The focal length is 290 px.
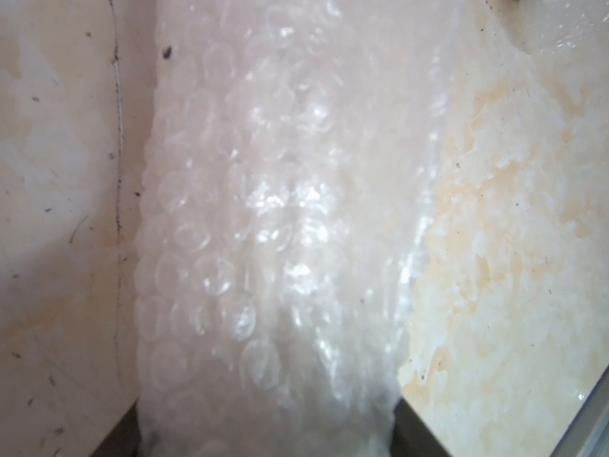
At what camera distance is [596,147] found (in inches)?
11.58

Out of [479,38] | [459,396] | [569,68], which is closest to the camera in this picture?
[459,396]

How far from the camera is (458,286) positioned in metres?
0.19

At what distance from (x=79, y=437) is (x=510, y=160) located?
28.0cm

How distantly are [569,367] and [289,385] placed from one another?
0.28 m

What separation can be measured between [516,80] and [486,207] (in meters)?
0.10

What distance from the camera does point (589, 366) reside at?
0.875 feet

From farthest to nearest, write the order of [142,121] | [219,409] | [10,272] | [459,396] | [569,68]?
[569,68] > [459,396] > [142,121] > [10,272] > [219,409]

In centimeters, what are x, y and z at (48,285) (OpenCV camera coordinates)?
(-8.6, 1.8, 8.9)

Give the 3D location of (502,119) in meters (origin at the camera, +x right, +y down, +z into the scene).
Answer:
(0.136, -0.072, 0.223)

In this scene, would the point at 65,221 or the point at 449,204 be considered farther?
the point at 449,204

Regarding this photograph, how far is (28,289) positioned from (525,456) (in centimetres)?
29.5

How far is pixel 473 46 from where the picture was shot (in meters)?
0.21

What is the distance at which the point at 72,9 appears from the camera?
0.309ft

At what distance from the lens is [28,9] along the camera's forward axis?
0.09 m

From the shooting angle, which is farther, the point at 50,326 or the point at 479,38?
the point at 479,38

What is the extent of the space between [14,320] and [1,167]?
47mm

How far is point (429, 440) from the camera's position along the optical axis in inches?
2.61

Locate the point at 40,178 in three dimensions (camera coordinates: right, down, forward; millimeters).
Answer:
(-90, -16, 88)

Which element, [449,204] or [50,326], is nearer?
[50,326]

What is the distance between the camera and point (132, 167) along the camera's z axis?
0.337ft

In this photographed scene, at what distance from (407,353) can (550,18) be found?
0.24 m

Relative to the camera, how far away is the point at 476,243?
7.94 inches
